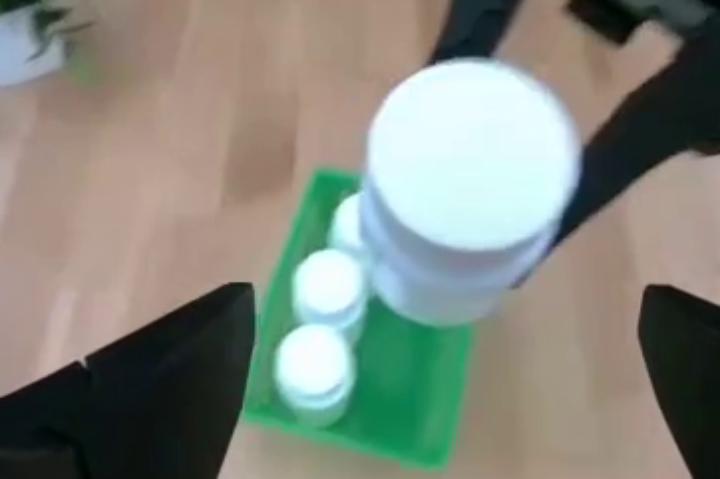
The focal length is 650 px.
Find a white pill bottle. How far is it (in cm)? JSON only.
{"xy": [474, 148], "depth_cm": 11.0}
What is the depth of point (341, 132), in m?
0.483
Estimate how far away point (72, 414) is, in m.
0.065
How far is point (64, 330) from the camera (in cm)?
39.0
